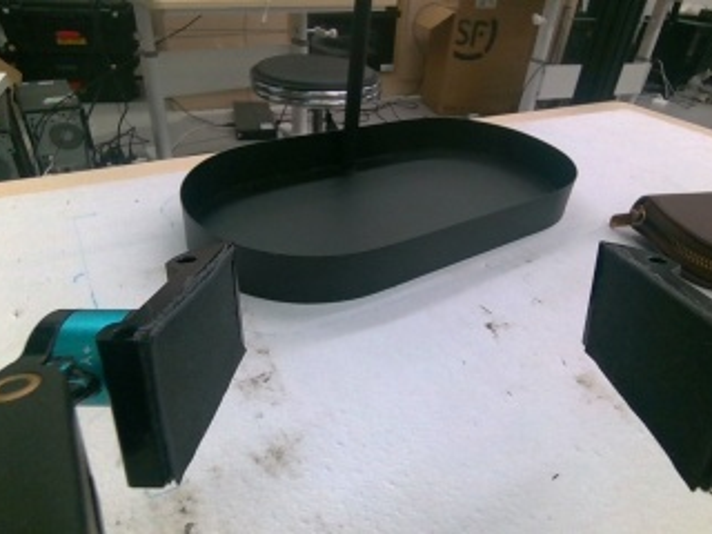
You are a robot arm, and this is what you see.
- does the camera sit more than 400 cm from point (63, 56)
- nope
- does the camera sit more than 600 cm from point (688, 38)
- nope
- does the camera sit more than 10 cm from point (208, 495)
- yep
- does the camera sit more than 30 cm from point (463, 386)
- nope
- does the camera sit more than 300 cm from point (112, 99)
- nope
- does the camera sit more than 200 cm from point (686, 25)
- yep
